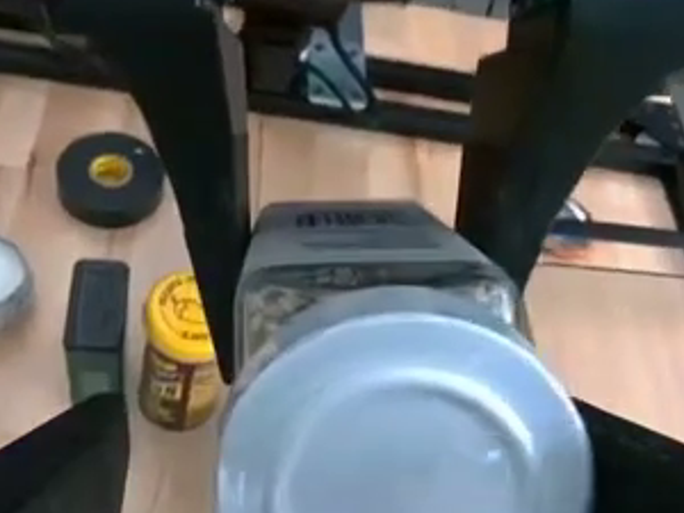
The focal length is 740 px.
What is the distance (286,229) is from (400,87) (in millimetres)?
555

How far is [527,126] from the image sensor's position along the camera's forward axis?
13.2 centimetres

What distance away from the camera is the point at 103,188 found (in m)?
0.510

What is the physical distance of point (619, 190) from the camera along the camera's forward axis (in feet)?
2.203

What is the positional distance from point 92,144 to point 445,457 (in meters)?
0.496

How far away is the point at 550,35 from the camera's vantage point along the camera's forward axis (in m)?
0.126

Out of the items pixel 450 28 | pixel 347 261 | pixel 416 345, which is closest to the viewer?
pixel 416 345

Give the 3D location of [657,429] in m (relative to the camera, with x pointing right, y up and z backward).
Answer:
(0.143, -0.080, -0.350)

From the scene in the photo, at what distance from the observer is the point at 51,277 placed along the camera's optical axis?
0.477m

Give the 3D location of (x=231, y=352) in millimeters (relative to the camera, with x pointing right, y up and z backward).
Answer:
(-22, -19, -144)

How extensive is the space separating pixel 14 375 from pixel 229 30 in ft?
1.210

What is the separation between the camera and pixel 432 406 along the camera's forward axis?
0.275 feet

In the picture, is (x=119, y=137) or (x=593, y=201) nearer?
(x=119, y=137)

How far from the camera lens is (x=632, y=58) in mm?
124

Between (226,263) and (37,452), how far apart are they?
0.063m

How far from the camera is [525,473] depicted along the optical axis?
3.37 inches

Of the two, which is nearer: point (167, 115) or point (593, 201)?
point (167, 115)

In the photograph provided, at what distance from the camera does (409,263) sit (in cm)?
11.5

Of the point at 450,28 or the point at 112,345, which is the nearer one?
the point at 112,345

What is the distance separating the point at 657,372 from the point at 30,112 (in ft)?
1.532

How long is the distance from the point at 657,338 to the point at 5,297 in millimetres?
359

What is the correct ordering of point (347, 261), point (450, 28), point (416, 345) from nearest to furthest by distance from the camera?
1. point (416, 345)
2. point (347, 261)
3. point (450, 28)

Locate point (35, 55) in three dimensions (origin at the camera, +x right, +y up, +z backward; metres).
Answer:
(-0.244, 0.159, -0.571)
